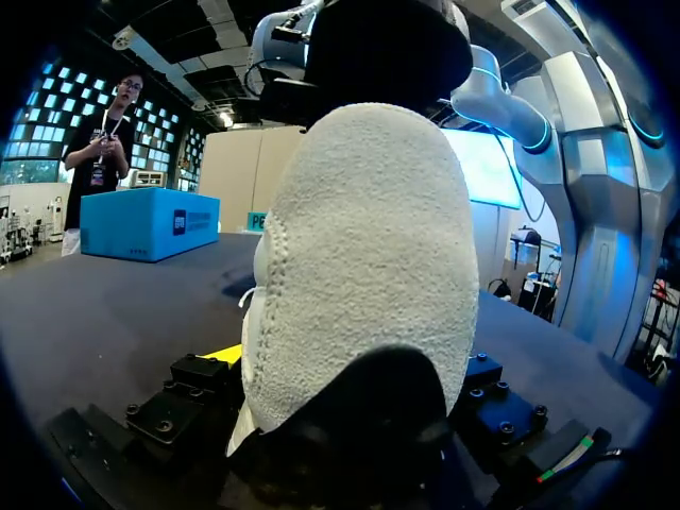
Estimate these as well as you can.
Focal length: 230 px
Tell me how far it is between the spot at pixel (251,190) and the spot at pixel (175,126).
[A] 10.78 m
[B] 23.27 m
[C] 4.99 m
C
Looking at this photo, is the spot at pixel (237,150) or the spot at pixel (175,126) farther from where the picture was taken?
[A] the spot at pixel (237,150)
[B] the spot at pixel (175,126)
B
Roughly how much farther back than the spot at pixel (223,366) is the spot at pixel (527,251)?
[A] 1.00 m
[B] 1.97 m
B
